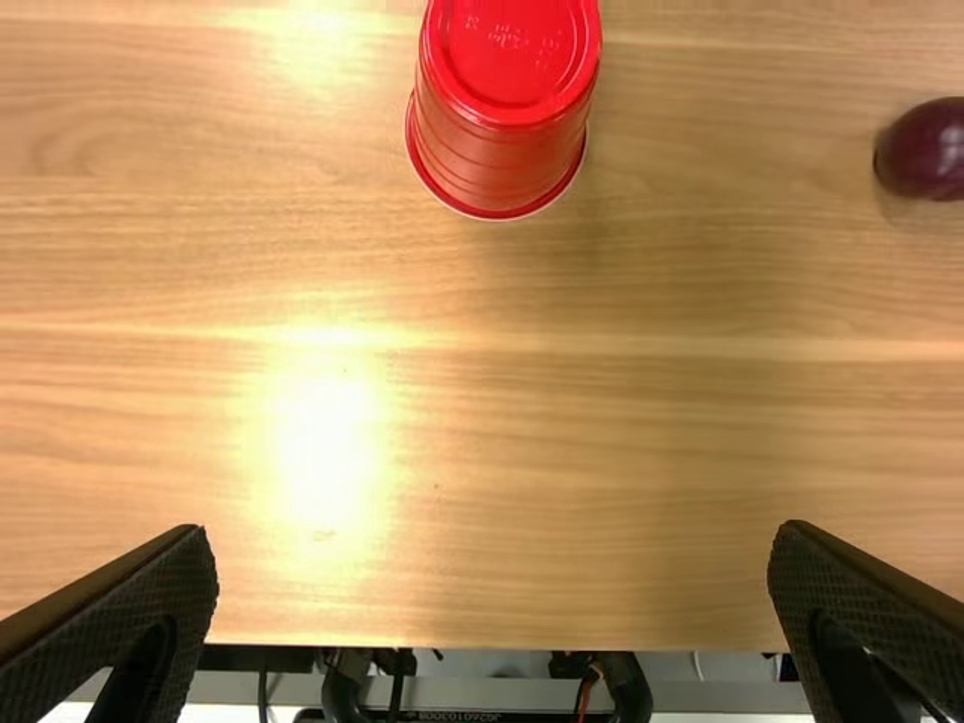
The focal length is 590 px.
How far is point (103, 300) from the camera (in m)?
0.313
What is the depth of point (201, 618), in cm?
7.7
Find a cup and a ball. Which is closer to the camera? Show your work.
Cup: pixel (505, 98), depth ≈ 20.5 cm
Ball: pixel (922, 148), depth ≈ 28.8 cm
Compare the depths: 20.5 < 28.8
Closer: cup
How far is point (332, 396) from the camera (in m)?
0.323
